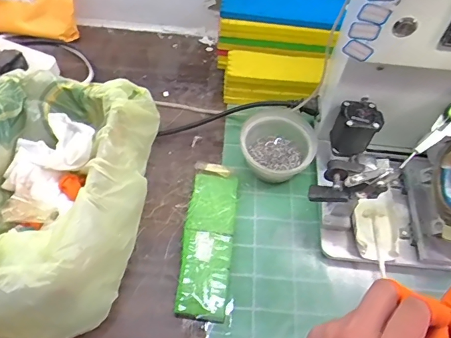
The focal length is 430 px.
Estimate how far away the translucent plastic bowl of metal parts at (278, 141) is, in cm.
57.3
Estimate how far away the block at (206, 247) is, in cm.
51.5
